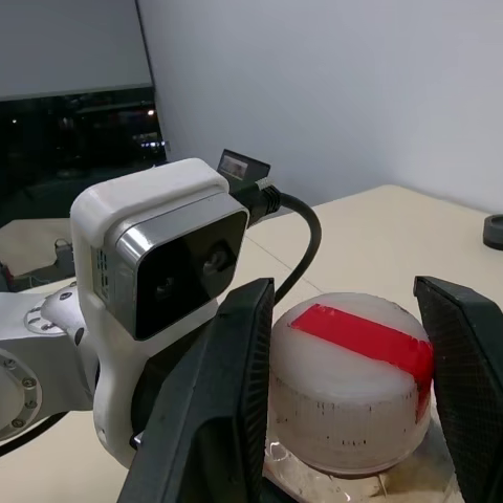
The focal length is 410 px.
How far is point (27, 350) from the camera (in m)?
0.174
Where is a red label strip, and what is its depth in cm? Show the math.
Pixel: (367, 337)
Edge pixels: (315, 305), (429, 382)
Size in pixels = √((429 - 315)² + (382 - 305)²) = 138 px
Physical size ≈ 3.1 cm
Depth = focal length × physical size / size in pixels = 410 × 3.1 / 138 = 9.2 cm
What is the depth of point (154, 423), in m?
0.060
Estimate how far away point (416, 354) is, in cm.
8.5
